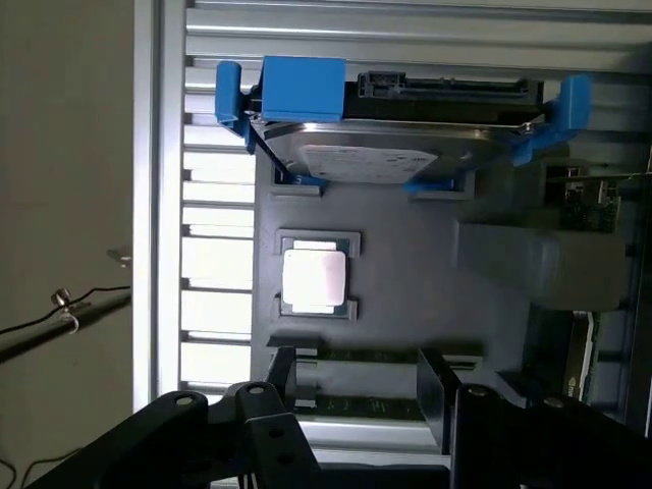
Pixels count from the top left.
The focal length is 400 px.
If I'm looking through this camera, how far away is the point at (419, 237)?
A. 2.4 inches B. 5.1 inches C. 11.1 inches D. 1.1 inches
C. 11.1 inches
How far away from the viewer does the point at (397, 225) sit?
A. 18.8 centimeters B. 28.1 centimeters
B. 28.1 centimeters
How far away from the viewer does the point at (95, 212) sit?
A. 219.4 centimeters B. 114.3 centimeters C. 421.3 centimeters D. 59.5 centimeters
B. 114.3 centimeters
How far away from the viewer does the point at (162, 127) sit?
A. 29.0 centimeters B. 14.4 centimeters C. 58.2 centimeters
A. 29.0 centimeters
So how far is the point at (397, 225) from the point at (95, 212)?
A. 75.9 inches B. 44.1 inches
B. 44.1 inches
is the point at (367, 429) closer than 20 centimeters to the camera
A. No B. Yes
A. No
